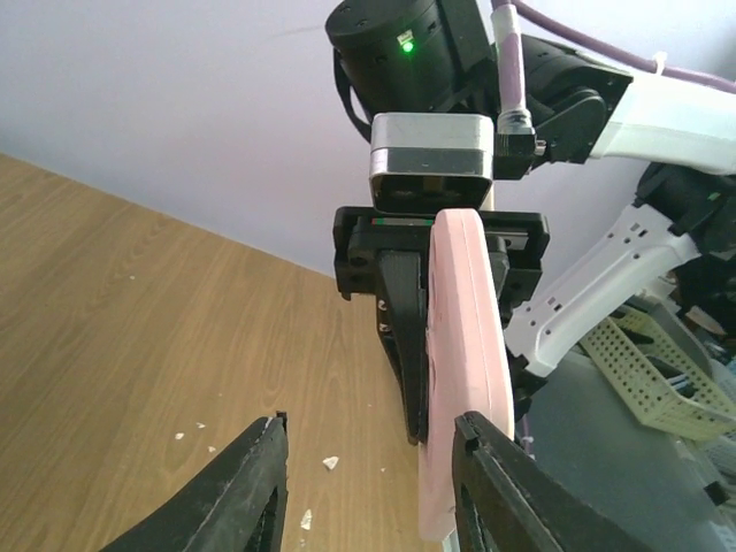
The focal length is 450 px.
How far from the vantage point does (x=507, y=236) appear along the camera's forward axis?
210mm

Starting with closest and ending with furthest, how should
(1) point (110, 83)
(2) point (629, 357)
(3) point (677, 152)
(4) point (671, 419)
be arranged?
(3) point (677, 152) < (1) point (110, 83) < (4) point (671, 419) < (2) point (629, 357)

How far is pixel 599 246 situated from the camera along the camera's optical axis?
0.459 meters

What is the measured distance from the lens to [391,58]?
21.6 centimetres

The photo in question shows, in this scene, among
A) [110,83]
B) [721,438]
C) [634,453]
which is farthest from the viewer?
[721,438]

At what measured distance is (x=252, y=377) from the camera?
1.645ft

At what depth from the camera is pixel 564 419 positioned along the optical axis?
0.696 meters

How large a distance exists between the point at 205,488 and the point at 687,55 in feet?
2.598

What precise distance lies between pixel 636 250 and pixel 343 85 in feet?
1.094

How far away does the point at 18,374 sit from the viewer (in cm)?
39.1

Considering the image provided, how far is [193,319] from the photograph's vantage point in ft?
1.745

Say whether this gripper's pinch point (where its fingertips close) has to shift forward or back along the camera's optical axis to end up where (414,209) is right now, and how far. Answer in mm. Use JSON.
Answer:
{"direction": "forward", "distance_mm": 85}

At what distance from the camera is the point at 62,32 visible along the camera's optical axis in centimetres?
58.4

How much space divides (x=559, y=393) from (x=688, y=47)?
536mm

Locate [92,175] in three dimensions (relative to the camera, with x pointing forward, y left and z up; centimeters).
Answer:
(68.8, 42.1, 16.2)

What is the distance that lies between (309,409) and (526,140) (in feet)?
1.354

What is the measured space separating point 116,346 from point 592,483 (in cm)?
61.6

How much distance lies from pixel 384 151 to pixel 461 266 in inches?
2.25

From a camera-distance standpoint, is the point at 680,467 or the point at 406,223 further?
the point at 680,467

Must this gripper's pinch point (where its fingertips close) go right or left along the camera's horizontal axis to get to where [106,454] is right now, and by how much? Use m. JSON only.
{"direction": "left", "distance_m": 0.217}

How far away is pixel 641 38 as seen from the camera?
1.962 feet

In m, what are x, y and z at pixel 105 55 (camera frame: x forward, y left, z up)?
(0.600, 0.351, 0.303)

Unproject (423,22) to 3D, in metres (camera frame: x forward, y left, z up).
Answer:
(0.212, -0.027, 0.122)

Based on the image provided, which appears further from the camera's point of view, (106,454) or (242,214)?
(242,214)

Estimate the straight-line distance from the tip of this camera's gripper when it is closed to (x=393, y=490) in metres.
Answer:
0.414

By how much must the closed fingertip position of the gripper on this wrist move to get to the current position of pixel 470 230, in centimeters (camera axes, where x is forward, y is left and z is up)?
(2.6, -2.7, 4.8)

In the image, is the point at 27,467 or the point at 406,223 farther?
the point at 27,467
